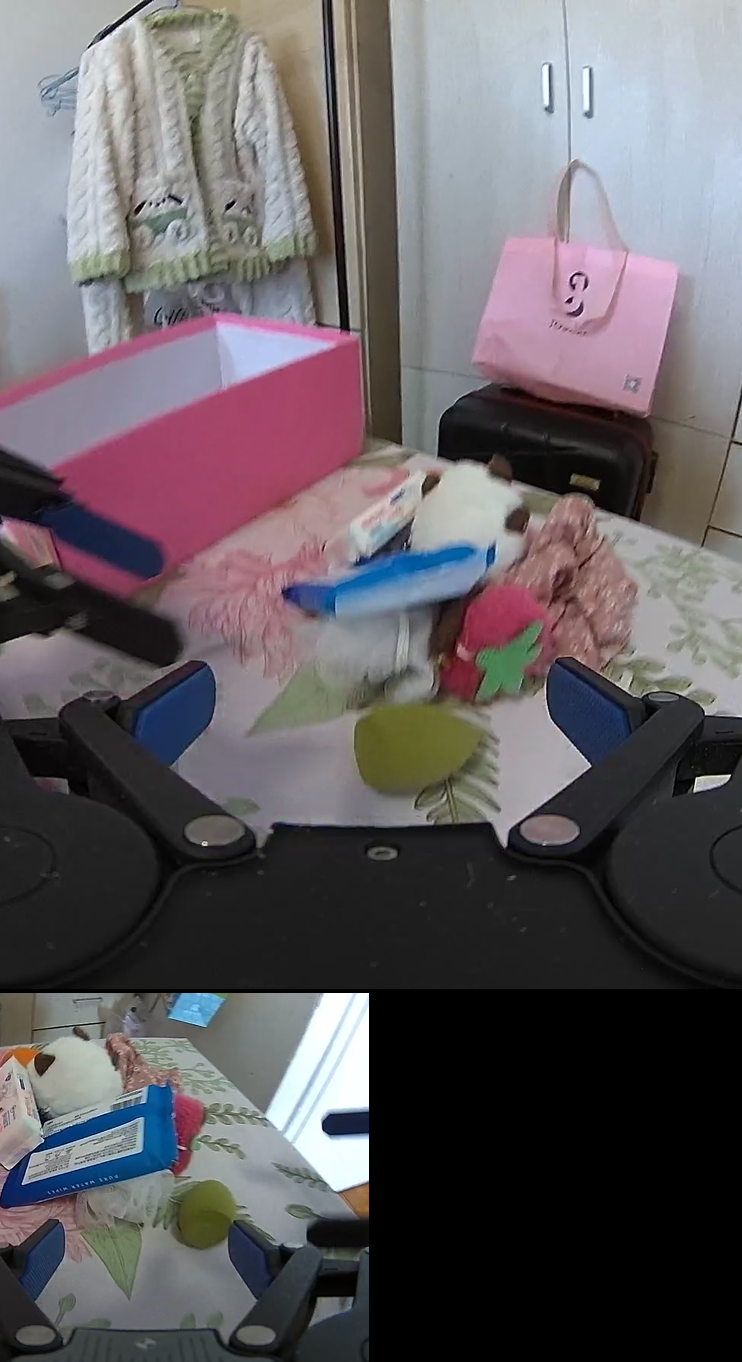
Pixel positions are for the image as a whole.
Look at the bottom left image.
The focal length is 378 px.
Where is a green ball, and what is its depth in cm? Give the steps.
Location: (207, 1213)
Edge pixels: (205, 1248), (209, 1180)
Apparent size = sqrt((209 - 205)**2 + (1248 - 1180)**2) = 68 px
True size ~ 4.8 cm
Distance = focal length * true size / apparent size = 378 * 4.8 / 68 = 26.7 cm
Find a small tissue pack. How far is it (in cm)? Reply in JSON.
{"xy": [10, 1115], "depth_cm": 26.3}
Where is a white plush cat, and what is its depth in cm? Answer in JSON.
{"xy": [78, 1076], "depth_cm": 28.4}
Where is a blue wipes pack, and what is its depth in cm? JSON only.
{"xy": [93, 1156], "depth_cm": 23.0}
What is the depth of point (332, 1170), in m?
1.13
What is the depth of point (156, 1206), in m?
0.24
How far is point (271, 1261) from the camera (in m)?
0.10
